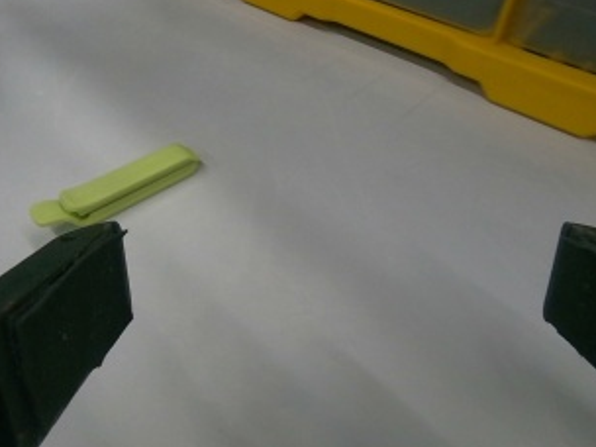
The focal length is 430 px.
**Question:** Length of the straight line joining the point at (x=93, y=61) and the point at (x=28, y=151) (cm)? Reply in plain English.
**Answer:** The distance of the point at (x=93, y=61) from the point at (x=28, y=151) is about 8.2 cm.

**Question:** How far is the point at (x=571, y=306) away from the point at (x=306, y=297) (cm)? Reply in plain English.
**Answer:** Measured point to point, the point at (x=571, y=306) and the point at (x=306, y=297) are 8.3 cm apart.

**Question:** How far away from the viewer does the point at (x=28, y=151) sit (cm)? Reply in plain English.
**Answer:** Along the camera's viewing axis, the point at (x=28, y=151) is 19.7 cm out.

